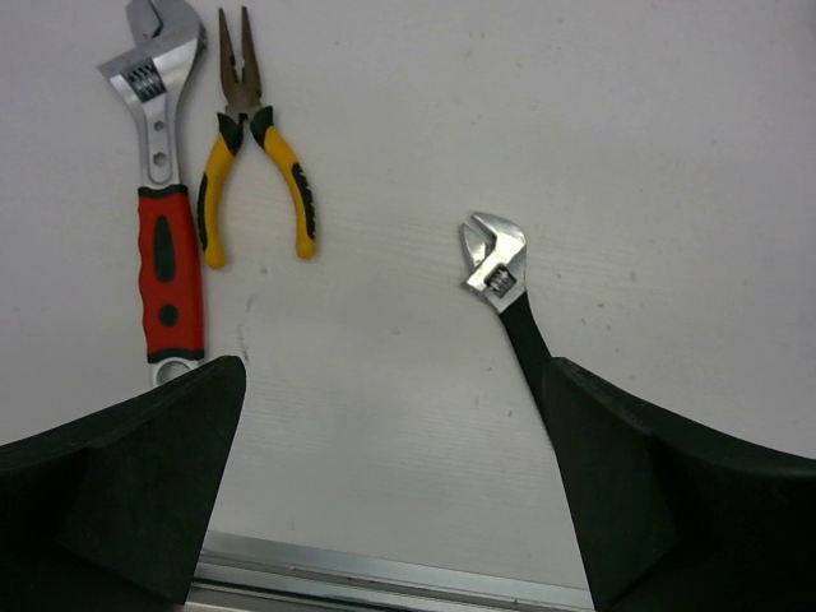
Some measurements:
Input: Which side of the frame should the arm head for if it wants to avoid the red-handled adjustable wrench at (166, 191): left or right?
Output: Right
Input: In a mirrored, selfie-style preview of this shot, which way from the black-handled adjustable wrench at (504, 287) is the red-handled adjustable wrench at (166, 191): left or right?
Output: Right
